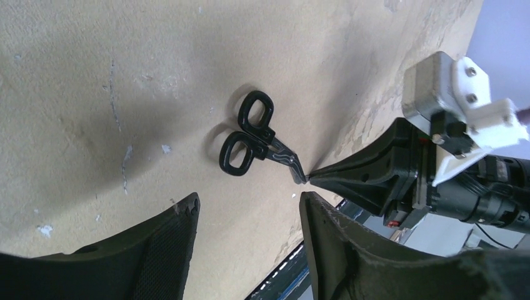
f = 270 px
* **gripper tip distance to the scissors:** 6.8 cm
